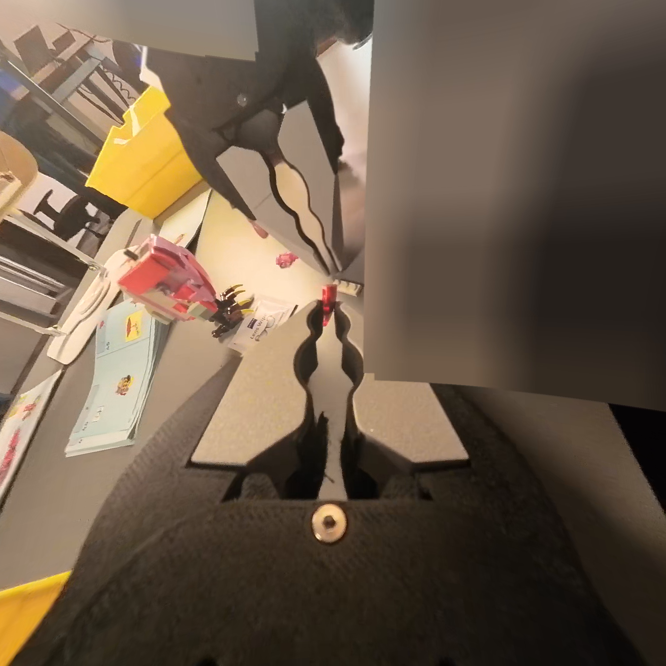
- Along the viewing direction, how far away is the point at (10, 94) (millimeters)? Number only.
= 1484
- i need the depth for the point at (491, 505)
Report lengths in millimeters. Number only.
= 57
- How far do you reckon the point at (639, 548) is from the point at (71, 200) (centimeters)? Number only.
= 370
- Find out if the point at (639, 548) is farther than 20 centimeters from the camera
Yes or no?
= no
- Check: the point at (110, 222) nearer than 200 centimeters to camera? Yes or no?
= no
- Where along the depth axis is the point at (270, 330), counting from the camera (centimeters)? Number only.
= 22
